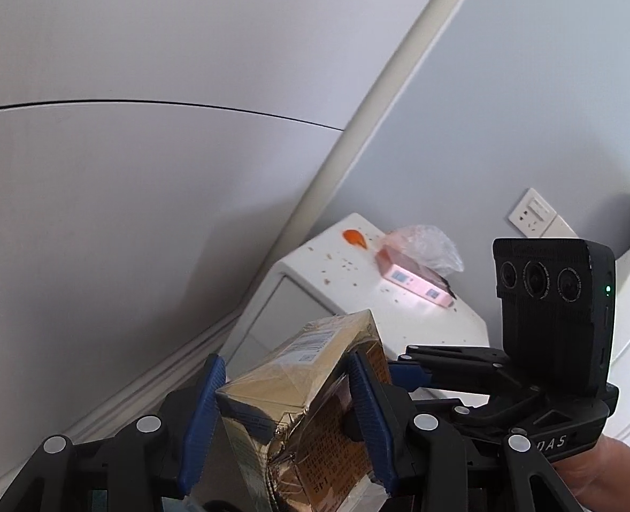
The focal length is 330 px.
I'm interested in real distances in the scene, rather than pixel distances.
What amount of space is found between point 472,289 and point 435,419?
2.275ft

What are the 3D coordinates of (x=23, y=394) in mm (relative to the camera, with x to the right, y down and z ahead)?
(-353, 162, 252)

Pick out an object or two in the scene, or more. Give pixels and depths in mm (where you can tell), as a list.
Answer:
- white cabinet [342, 273]: 451 mm
- wall socket [534, 215]: 586 mm
- clear plastic wrapper [429, 246]
- orange peel [355, 237]: 556 mm
- shiny gold carton [306, 428]: 96 mm
- pink packet [413, 277]: 520 mm

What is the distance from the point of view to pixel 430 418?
0.077 meters

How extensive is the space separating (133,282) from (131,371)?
0.267 metres

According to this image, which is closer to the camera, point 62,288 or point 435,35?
point 62,288

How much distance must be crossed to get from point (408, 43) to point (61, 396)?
854 mm

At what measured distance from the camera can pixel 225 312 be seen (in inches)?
31.98

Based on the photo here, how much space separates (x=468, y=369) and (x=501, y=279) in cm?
5.4

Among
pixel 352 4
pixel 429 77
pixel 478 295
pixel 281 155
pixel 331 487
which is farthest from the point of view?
pixel 478 295

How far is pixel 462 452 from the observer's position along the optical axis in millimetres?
62

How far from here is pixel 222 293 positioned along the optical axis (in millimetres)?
683

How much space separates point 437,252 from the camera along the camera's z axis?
543 mm

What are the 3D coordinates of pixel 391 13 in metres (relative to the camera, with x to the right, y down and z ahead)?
(0.130, -0.387, 0.407)

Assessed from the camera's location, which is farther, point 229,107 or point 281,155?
point 281,155

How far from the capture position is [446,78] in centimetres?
56.8

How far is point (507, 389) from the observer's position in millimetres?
136

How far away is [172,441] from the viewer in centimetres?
6.8
